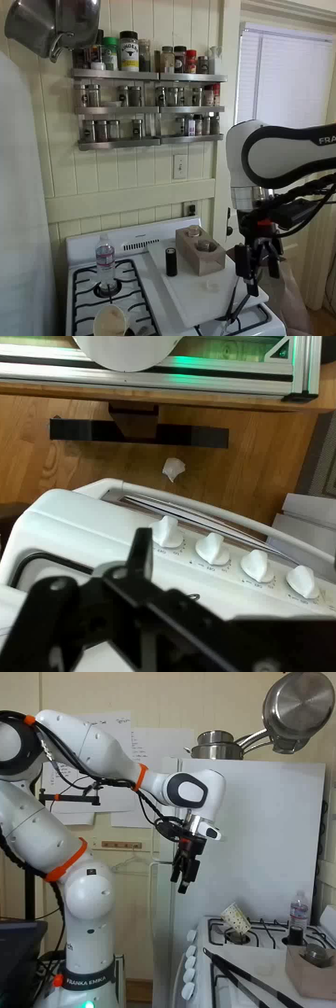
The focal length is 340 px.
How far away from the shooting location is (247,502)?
137.1cm

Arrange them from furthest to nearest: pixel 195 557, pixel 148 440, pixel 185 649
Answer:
pixel 148 440
pixel 195 557
pixel 185 649

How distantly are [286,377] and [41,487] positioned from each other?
1081mm

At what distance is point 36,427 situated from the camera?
1310 millimetres

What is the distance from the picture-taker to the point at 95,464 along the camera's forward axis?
1.330 meters

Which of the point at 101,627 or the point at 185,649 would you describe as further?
the point at 101,627

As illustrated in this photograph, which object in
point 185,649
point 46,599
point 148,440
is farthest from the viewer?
point 148,440

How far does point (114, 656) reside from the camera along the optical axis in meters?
0.380

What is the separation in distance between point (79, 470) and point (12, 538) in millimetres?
953

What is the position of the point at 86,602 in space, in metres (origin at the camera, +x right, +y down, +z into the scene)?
(-0.026, 0.032, 0.111)

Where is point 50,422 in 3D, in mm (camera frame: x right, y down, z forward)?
(-416, -289, 1236)

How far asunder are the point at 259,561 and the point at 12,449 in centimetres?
114.3

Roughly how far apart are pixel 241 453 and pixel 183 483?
0.858ft

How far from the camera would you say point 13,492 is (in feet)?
4.351

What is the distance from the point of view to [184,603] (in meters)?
0.092

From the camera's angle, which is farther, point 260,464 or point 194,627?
point 260,464

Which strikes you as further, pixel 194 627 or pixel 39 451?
pixel 39 451

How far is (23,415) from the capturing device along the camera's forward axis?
51.38 inches

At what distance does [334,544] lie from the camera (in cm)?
88.3

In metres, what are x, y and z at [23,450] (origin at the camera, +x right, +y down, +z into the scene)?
(-0.546, -0.201, 1.316)

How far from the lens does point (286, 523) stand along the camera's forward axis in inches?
48.67

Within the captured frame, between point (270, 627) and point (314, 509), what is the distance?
1.058 metres

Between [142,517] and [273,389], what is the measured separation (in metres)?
0.260
